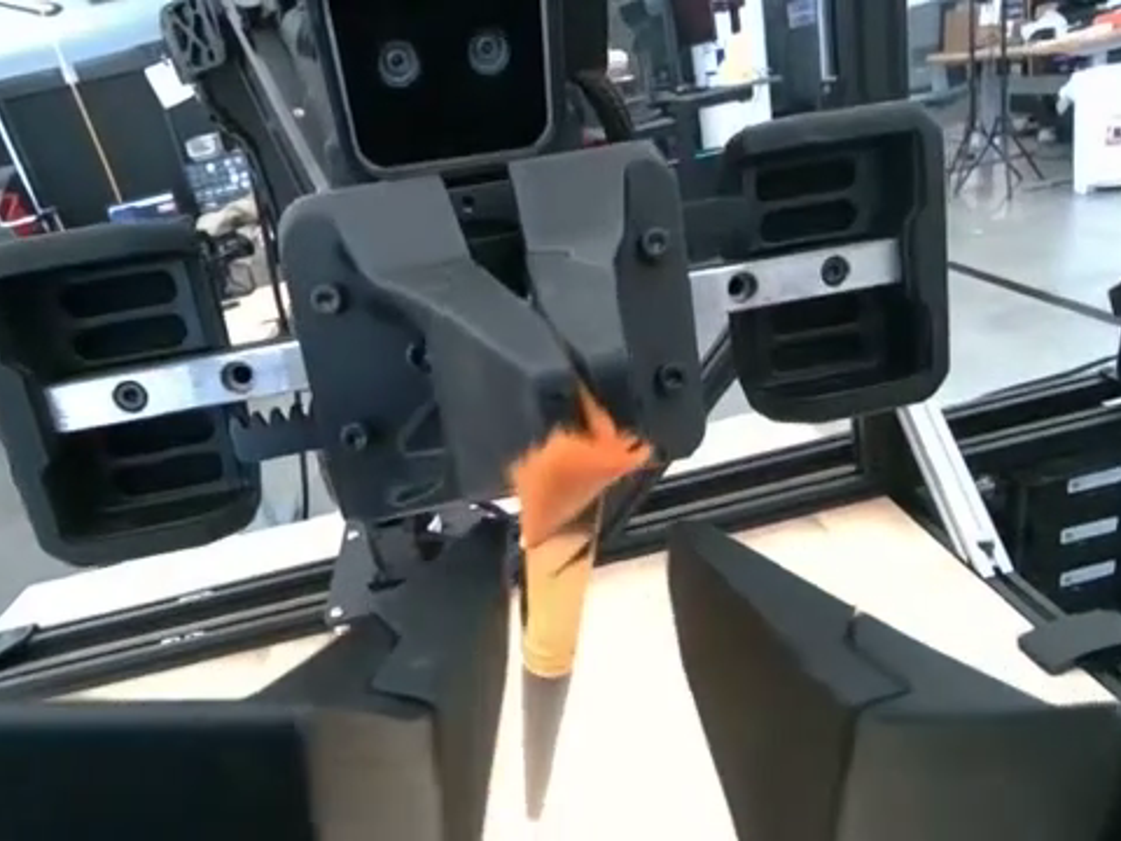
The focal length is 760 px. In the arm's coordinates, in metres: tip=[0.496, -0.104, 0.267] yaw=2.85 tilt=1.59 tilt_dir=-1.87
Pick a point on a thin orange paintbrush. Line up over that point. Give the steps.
Thin orange paintbrush: pixel (561, 477)
Going straight down, the gripper lands at: (594, 559)
Gap right in the picture ≈ -0.001 m
Gap up in the picture ≈ -0.032 m, ignoring height (the point only appears above the landing spot because of the viewpoint)
Picture right, in the arm's axes = (cos(yaw), sin(yaw)) = (cos(2.85), sin(2.85)) = (-0.958, 0.287)
Picture up, in the arm's axes = (-sin(yaw), cos(yaw)) = (-0.287, -0.958)
Move = gap right · picture right + gap up · picture up = -0.001 · (-0.958, 0.287) + (-0.032) · (-0.287, -0.958) = (0.010, 0.030) m
New position = tip + move = (0.496, -0.104) + (0.010, 0.030) = (0.506, -0.074) m
Length of the move = √(0.010² + 0.030²) = 0.032 m
Lined up to begin with (within 0.02 m)? 0.032 ≥ 0.02, so no
